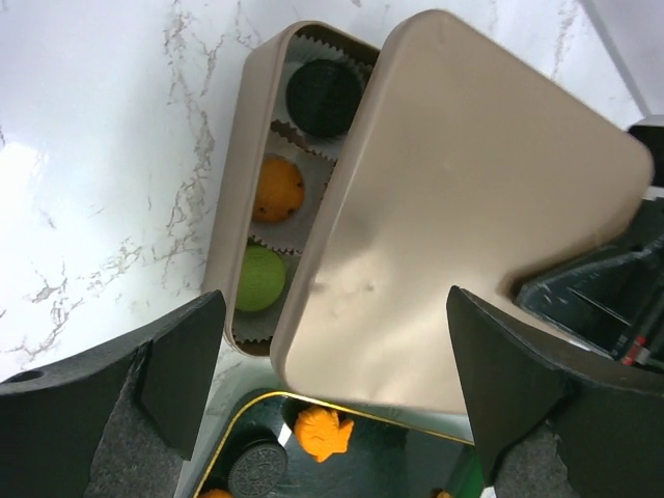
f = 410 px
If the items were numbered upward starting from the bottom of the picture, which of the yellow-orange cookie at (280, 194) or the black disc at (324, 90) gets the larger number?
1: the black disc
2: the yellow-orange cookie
1
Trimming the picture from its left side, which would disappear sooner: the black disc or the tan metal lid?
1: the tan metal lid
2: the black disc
2
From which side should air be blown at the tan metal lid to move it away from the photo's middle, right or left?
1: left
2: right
1
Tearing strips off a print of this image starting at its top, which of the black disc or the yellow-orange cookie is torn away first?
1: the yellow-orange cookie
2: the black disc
2
